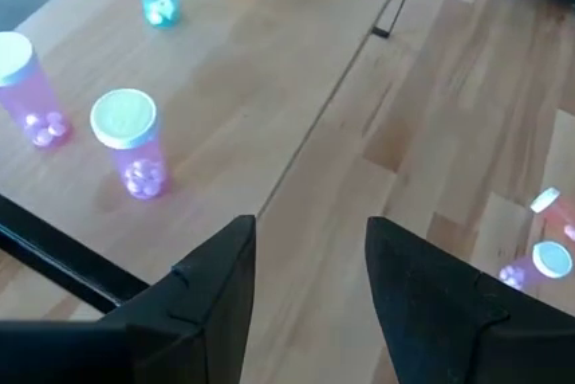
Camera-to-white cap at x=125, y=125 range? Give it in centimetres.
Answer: Estimated at 17.3 centimetres.
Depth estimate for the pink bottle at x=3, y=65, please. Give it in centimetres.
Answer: Close to 18.2 centimetres.
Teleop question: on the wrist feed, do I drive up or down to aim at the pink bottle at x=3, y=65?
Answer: Direction: up.
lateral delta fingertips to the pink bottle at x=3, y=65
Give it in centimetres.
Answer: Approximately 12.7 centimetres left.
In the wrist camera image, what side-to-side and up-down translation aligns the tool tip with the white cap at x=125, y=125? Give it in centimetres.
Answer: Move the gripper 7.1 centimetres left and 1.0 centimetres up.
